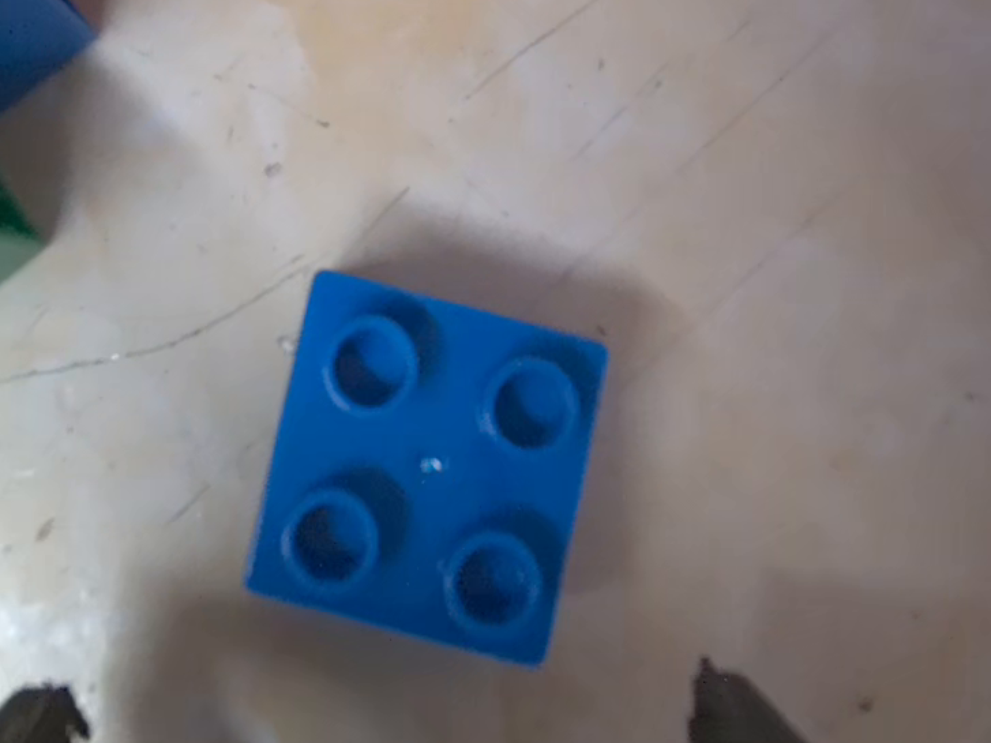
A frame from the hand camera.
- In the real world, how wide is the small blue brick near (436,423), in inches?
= 1.3
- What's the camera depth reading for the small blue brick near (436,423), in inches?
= 3.8
